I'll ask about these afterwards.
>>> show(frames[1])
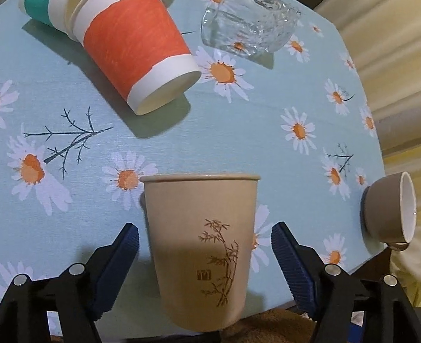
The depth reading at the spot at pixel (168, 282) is 10.1 centimeters.
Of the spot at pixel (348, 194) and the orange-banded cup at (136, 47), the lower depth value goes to the orange-banded cup at (136, 47).
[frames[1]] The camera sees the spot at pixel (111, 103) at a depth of 15.0 centimeters.
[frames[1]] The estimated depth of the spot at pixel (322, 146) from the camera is 23.8 centimeters.
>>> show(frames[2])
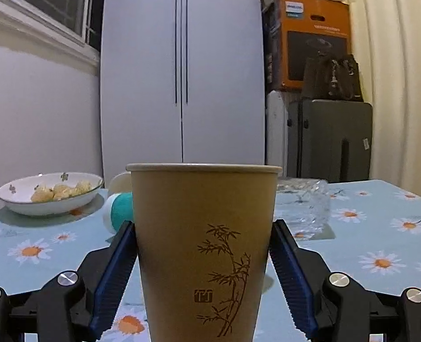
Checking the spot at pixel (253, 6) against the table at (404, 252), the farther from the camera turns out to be the spot at pixel (253, 6).
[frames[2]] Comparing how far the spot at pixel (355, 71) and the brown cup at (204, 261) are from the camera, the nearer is the brown cup at (204, 261).
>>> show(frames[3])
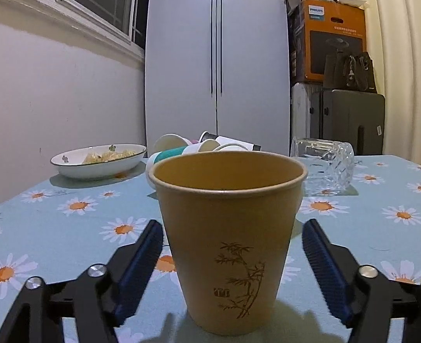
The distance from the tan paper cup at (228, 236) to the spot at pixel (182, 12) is 175.2 centimeters.
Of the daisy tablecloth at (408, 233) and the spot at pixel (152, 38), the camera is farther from the spot at pixel (152, 38).
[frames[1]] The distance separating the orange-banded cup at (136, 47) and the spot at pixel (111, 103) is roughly 5.6 centimeters.
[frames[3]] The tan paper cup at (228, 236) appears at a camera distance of 8.2 centimeters.
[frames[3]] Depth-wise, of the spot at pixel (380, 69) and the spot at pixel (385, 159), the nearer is the spot at pixel (385, 159).
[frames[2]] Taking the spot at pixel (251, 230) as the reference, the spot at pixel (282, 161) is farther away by 139.0 centimeters.
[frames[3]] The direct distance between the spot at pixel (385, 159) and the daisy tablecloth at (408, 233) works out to 38.7 centimeters.
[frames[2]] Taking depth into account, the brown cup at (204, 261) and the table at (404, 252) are 29.2 centimeters apart.
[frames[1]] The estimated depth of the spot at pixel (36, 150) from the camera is 12.0 centimeters.
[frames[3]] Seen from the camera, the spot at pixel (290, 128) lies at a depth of 158.8 centimeters.
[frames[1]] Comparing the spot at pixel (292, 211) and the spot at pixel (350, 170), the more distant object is the spot at pixel (350, 170).
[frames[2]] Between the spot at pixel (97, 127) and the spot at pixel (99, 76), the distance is 32.2 centimeters.
